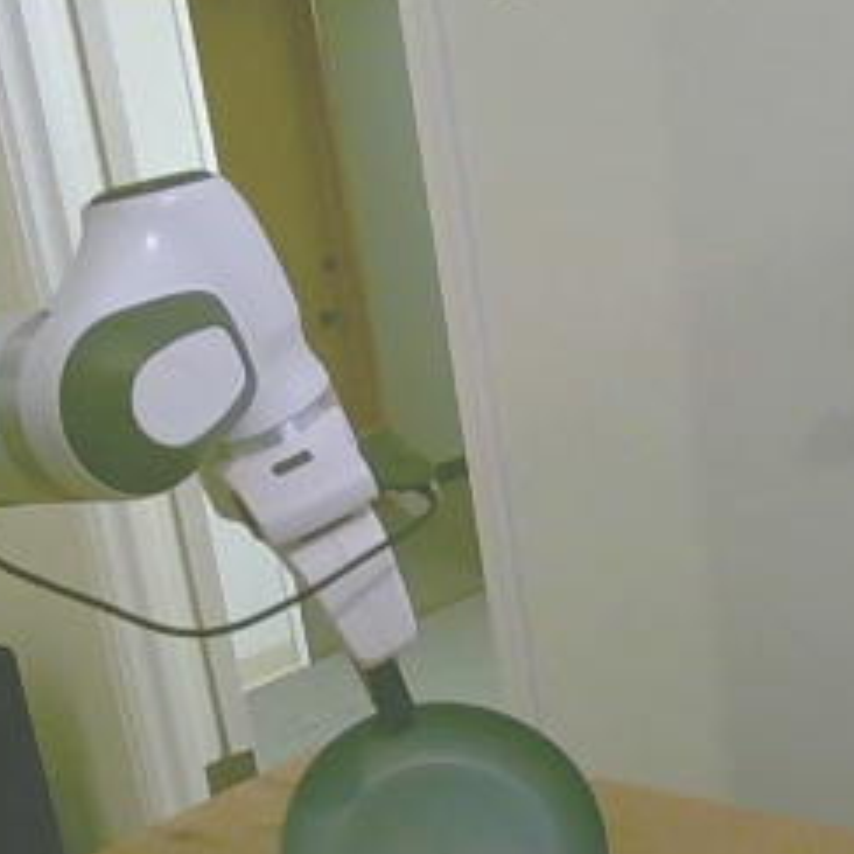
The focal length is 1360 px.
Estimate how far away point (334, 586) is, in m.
0.695
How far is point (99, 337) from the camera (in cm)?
61.0
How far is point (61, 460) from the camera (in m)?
0.621
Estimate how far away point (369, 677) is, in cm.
81.4
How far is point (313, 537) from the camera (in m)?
0.698
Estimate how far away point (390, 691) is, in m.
0.827
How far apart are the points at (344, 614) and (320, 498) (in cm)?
6.1
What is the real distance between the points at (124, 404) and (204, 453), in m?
0.051
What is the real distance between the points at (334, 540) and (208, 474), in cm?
8.7
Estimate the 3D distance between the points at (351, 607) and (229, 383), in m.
0.129
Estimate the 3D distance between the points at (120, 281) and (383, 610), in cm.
20.5
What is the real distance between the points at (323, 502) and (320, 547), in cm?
2.4
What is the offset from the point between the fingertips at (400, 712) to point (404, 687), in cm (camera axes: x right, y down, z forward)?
0.4, -1.7, -1.8
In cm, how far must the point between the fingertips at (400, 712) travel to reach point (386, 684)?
3.3
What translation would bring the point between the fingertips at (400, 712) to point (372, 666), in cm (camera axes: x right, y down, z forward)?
-1.2, -3.1, -3.7
